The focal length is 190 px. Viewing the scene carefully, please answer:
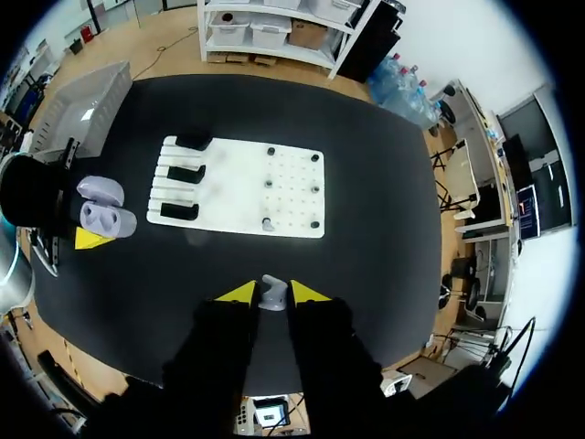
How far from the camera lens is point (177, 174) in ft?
0.859

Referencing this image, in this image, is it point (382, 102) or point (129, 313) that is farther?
point (382, 102)

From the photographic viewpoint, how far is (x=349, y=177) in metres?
0.354

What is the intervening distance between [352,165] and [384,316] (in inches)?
12.82

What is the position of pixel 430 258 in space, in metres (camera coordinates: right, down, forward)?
(0.384, 0.115, 0.375)

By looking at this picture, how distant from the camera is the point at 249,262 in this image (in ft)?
0.958

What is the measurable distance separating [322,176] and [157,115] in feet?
1.158

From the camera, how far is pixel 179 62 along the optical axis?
1148 mm

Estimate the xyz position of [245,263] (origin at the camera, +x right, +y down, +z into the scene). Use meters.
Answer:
(-0.055, 0.078, 0.290)

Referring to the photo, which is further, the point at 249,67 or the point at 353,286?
the point at 249,67

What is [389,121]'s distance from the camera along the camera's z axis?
42.0cm

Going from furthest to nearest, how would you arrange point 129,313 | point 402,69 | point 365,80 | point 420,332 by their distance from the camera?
point 365,80, point 402,69, point 420,332, point 129,313

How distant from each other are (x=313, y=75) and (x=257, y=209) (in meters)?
1.650

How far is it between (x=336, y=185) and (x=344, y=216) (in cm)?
5.9

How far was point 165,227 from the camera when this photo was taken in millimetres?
273

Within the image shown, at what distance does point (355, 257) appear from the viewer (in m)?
0.328

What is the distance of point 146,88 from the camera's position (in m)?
0.302

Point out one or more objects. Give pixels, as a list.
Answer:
- case (105, 208)
- small pale earbud (273, 291)
